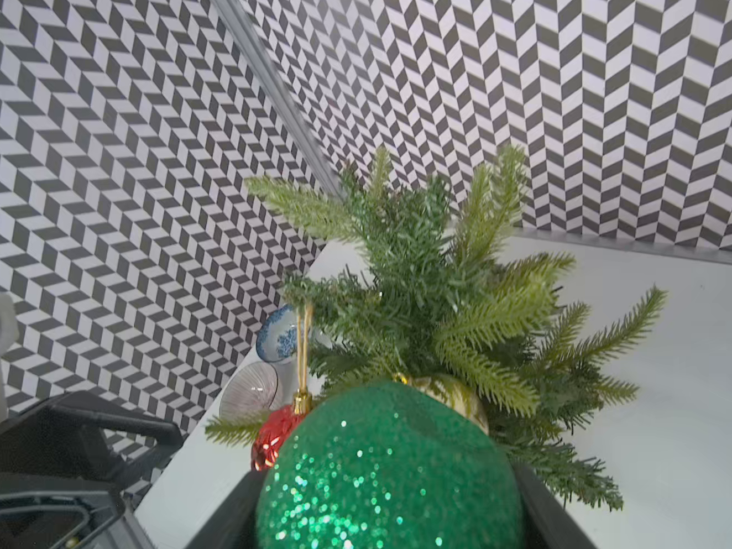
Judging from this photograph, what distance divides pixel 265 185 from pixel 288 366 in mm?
427

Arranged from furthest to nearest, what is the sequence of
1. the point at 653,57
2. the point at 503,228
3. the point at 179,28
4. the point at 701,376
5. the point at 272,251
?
the point at 272,251 > the point at 179,28 > the point at 701,376 > the point at 653,57 > the point at 503,228

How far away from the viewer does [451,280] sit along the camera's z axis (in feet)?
0.680

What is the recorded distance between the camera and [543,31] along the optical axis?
16.36 inches

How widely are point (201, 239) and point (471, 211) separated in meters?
0.588

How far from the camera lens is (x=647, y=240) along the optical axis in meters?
0.542

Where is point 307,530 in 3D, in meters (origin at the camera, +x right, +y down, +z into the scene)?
(-0.010, 0.042, 0.066)

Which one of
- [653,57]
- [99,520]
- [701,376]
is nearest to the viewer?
[99,520]

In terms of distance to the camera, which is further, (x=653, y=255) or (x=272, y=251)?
(x=272, y=251)

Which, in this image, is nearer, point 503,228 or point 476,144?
point 503,228

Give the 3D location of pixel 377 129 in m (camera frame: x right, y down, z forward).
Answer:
(0.021, -0.242, 0.667)

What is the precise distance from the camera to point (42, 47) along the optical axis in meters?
0.467

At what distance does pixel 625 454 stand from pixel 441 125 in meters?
0.465

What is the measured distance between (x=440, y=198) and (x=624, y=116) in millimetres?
369

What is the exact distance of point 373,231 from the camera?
9.35 inches

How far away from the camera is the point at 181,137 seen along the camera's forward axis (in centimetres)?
62.6

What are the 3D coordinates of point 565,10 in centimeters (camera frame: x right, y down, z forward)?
(20.5, -25.4, 39.0)

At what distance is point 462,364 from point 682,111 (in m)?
0.400

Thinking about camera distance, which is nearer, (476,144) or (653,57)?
(653,57)

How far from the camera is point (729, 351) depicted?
0.447 metres

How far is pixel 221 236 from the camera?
2.381 ft

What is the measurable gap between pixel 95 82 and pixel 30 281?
281 mm

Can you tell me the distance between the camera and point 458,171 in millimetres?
637
